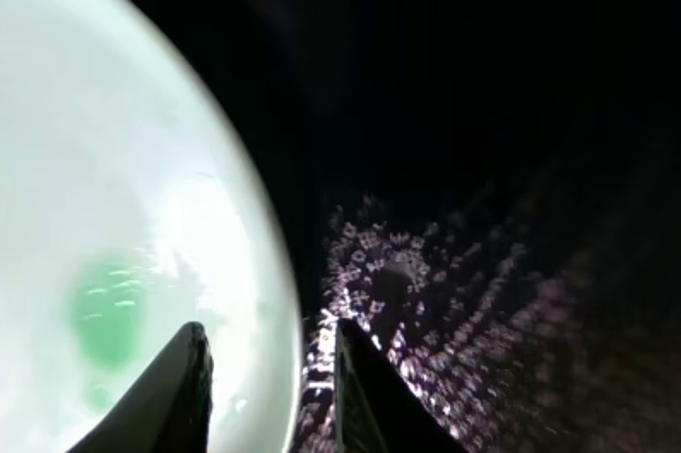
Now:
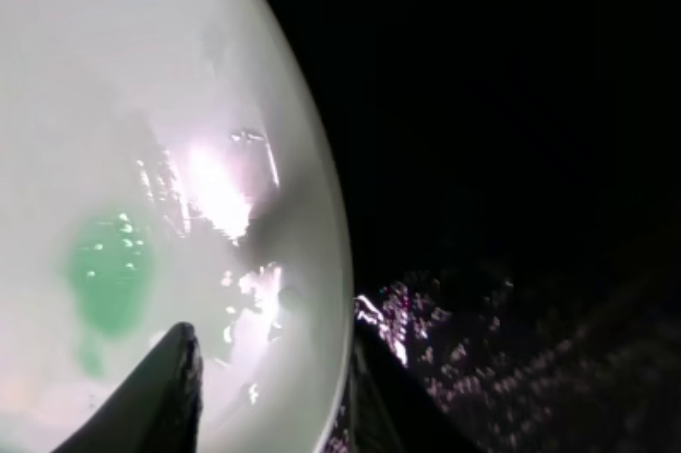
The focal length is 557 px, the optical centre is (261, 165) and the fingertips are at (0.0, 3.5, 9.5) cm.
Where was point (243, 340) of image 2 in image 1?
[227, 356]
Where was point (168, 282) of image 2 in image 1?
[157, 313]
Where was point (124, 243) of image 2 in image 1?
[116, 285]
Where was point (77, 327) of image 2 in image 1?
[80, 365]
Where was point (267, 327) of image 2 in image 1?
[245, 341]
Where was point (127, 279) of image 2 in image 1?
[121, 316]
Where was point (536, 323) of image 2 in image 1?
[451, 302]
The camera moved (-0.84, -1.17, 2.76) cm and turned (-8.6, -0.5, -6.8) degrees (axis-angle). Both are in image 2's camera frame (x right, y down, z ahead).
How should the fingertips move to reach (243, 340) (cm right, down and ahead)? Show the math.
Same point in image 1: (227, 356)
Lens distortion: small
With the camera's turn undone = (227, 356) rotated by (8.6, 0.5, 6.8) degrees = (216, 262)
Shift in y = 262 - 340 = -78 px
Pixels from centre = 262 - 165 = 97 px
Depth = (focal length · move down - pixels from centre · move ahead) / shift = (557 · (-1.17) - 97 · 2.76) / (-78) = (-651.69 - 267.72) / (-78) = -919.41 / (-78) = 11.8 cm
Right of the camera = (x - centre x) · depth / focal length = (243 - 261) · 11.8 / 557 = -0.4 cm
Down from the camera = (y - centre y) · depth / focal length = (340 - 165) · 11.8 / 557 = 3.7 cm
From the fingertips = (right, down, depth) - fingertips = (-0.4, 3.7, 11.8) - (0.0, 3.5, 9.5) = (-0.4, 0.2, 2.3) cm
Between the fingers? no
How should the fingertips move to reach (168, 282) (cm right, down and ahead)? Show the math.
Same point in image 1: (157, 313)
Lens distortion: small
With the camera's turn undone = (157, 313) rotated by (8.6, 0.5, 6.8) degrees = (153, 214)
Shift in y = 214 - 282 = -68 px
Pixels from centre = 214 - 165 = 49 px
Depth = (focal length · move down - pixels from centre · move ahead) / shift = (557 · (-1.17) - 49 · 2.76) / (-68) = (-651.69 - 135.24) / (-68) = -786.93 / (-68) = 11.6 cm
Right of the camera = (x - centre x) · depth / focal length = (168 - 261) · 11.6 / 557 = -1.9 cm
Down from the camera = (y - centre y) · depth / focal length = (282 - 165) · 11.6 / 557 = 2.4 cm
From the fingertips = (right, down, depth) - fingertips = (-1.9, 2.4, 11.6) - (0.0, 3.5, 9.5) = (-1.9, -1.1, 2.1) cm
Between the fingers? no
